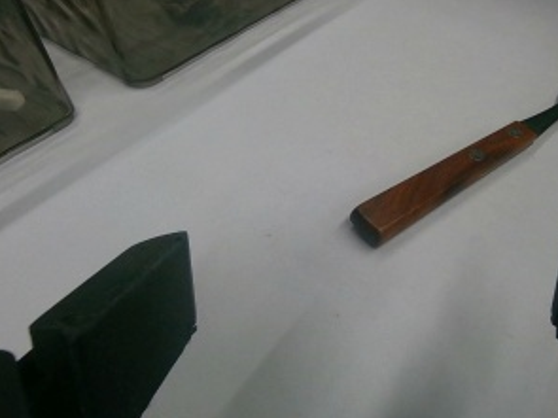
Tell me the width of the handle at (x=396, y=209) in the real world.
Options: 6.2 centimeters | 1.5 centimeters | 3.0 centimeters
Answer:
1.5 centimeters
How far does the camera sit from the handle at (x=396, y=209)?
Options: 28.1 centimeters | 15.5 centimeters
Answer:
15.5 centimeters
